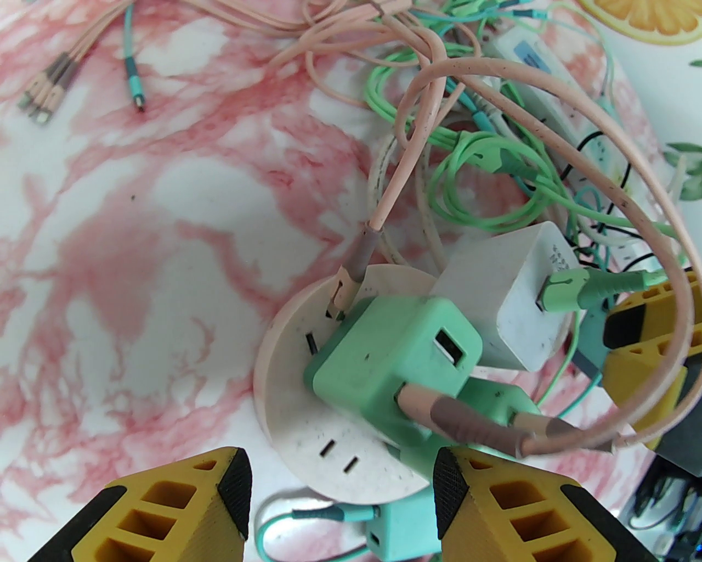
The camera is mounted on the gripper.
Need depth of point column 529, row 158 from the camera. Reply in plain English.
Looking through the camera, point column 529, row 158 is about 14.0cm away.
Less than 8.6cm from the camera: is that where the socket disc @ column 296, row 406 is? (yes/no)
no
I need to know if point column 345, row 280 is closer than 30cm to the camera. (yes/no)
yes
